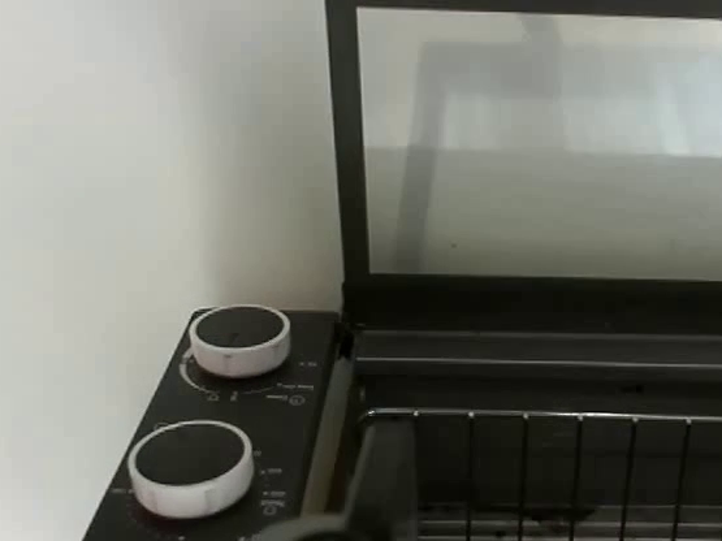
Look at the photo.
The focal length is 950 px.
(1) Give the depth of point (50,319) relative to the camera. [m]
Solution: 0.512 metres
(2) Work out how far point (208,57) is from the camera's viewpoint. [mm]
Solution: 457 millimetres
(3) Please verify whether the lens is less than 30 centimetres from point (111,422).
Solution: no
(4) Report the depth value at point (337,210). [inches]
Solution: 18.7 inches
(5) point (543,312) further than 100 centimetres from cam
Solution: no
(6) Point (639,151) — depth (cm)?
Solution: 44.8 centimetres
